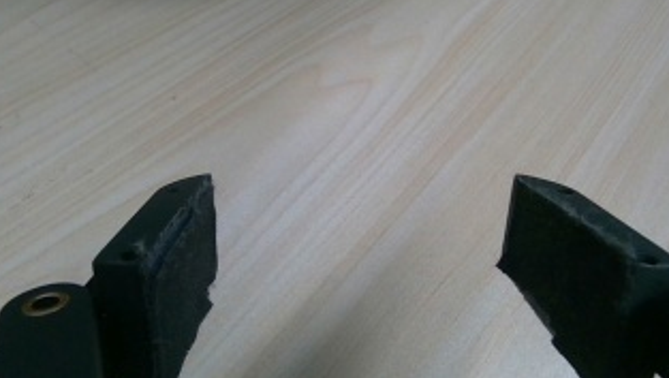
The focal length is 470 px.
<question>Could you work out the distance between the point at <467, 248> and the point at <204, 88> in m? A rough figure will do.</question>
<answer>0.12</answer>
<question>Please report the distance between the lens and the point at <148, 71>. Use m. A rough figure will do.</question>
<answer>0.19</answer>
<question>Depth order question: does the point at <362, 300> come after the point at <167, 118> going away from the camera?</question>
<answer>no</answer>
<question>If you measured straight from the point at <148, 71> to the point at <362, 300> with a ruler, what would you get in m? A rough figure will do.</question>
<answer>0.13</answer>
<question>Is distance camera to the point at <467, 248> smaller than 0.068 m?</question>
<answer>no</answer>
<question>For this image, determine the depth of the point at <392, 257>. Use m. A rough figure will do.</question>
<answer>0.16</answer>
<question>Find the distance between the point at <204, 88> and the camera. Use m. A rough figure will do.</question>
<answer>0.19</answer>
